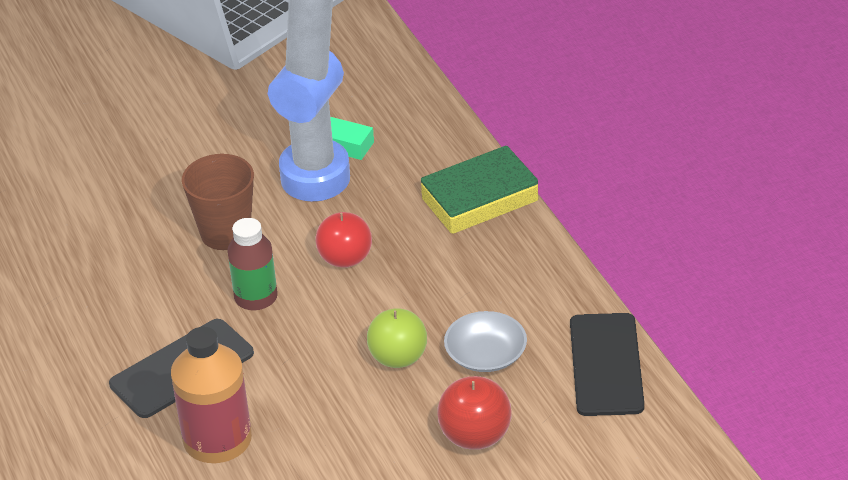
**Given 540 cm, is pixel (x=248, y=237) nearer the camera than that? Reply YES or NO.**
YES

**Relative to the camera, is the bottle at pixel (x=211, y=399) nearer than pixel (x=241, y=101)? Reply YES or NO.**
YES

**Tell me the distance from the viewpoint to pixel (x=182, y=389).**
212 cm

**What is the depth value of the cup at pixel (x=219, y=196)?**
244 cm

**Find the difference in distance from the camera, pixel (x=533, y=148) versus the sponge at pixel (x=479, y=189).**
108 cm

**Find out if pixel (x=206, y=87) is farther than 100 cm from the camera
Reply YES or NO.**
YES

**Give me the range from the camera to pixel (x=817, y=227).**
334 cm

